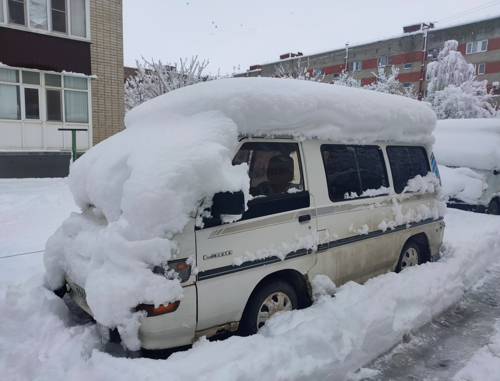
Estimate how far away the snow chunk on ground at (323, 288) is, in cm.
351.2
